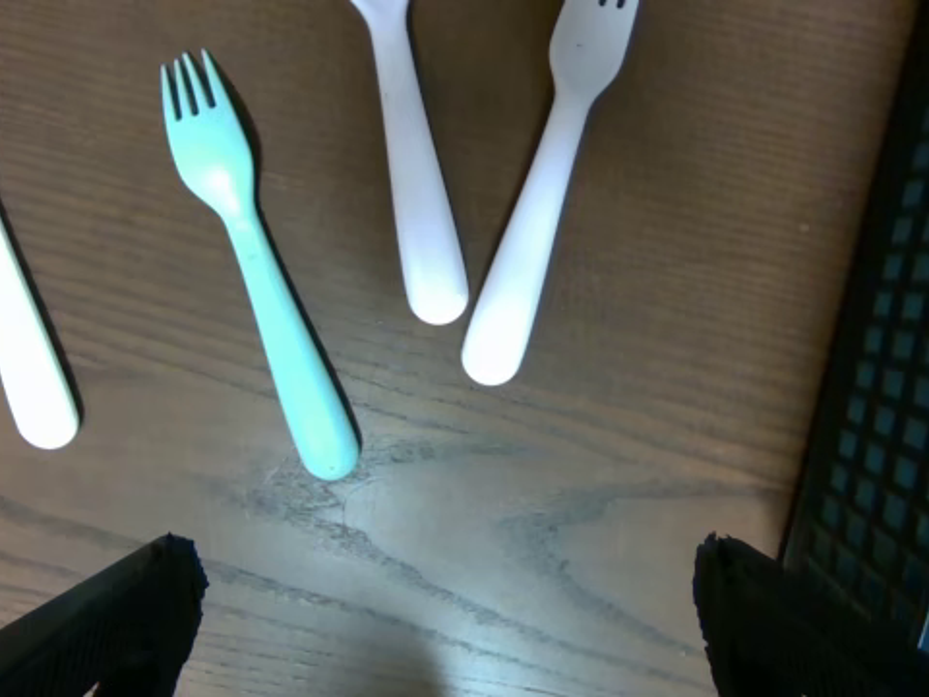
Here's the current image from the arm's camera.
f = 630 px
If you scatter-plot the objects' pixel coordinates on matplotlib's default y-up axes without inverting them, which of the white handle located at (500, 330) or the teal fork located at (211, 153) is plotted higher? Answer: the white handle
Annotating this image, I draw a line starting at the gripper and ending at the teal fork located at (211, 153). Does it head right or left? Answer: left
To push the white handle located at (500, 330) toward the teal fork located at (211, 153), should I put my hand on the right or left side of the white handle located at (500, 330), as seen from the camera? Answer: right
